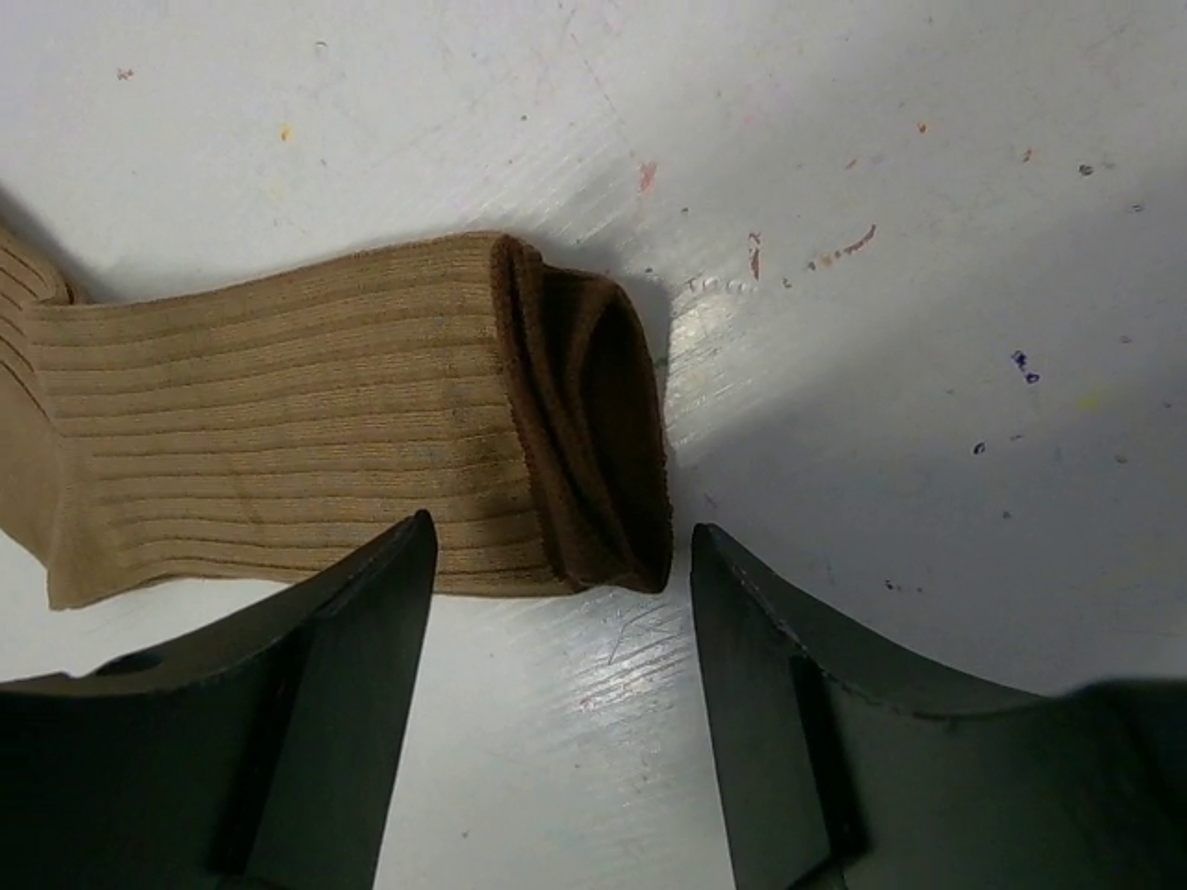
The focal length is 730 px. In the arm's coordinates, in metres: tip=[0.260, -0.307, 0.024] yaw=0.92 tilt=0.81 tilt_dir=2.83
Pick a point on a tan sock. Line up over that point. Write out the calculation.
Tan sock: at (242, 431)
Where the gripper would land: (561, 535)
Gap right in the image ~ -0.095 m
Gap up in the image ~ 0.016 m
Image right, in the arm's axes = (cos(yaw), sin(yaw)) = (cos(0.92), sin(0.92)) = (0.606, 0.796)
Image up, in the arm's axes = (-sin(yaw), cos(yaw)) = (-0.796, 0.606)
Move = gap right * image right + gap up * image up = -0.095 * (0.606, 0.796) + 0.016 * (-0.796, 0.606) = (-0.070, -0.066) m
New position = tip + move = (0.260, -0.307) + (-0.070, -0.066) = (0.190, -0.373) m
Distance to move = sqrt((-0.070)**2 + (-0.066)**2) = 0.096 m
Lined up already (within 0.02 m)? 0.096 >= 0.02, so no
